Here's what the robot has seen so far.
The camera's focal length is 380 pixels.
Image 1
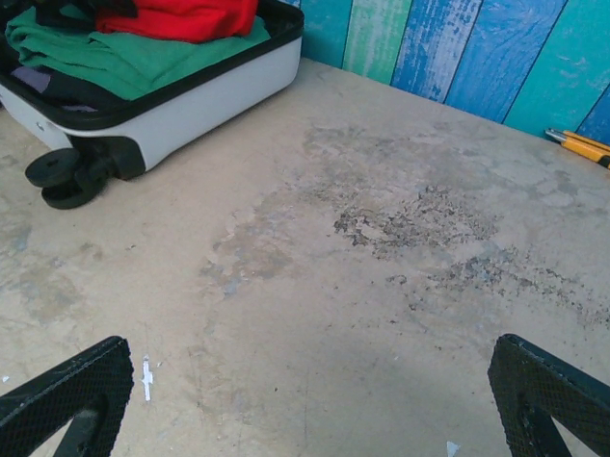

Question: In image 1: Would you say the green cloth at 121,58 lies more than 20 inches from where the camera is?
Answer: No.

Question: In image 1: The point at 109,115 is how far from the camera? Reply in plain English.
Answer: From where the picture was taken, the point at 109,115 is about 14.3 inches away.

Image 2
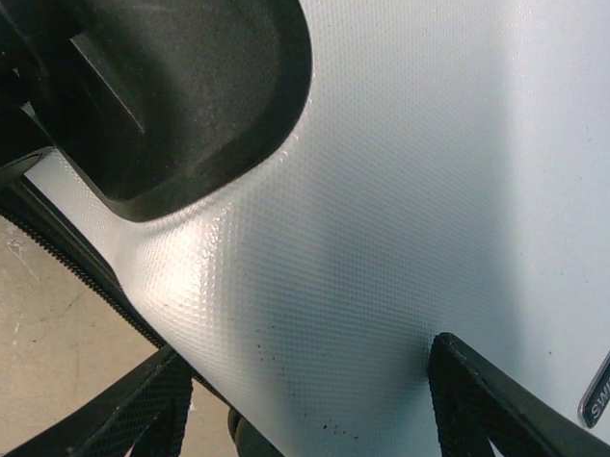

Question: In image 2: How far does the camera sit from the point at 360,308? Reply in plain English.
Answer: The image puts the point at 360,308 at a depth of 3.4 inches.

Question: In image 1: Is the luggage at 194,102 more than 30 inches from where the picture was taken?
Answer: No.

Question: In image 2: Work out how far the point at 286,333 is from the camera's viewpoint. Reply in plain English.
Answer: Seen from the camera, the point at 286,333 lies at a depth of 3.1 inches.

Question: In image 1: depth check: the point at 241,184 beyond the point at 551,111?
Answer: No.

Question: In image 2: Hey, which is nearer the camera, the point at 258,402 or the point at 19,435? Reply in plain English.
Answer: Between the point at 258,402 and the point at 19,435, the one closer to the camera is the point at 258,402.

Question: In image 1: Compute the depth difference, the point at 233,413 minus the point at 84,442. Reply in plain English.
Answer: Compared with the point at 84,442, the point at 233,413 is farther from the lens by 8.3 inches.

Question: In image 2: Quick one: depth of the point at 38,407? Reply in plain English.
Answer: The range from the camera to the point at 38,407 is 8.8 inches.

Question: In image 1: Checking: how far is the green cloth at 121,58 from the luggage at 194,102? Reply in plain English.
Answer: Measured in 3D, the distance from the green cloth at 121,58 to the luggage at 194,102 is 3.6 inches.

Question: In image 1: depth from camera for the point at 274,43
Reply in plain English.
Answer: The point at 274,43 appears at a camera distance of 19.3 inches.

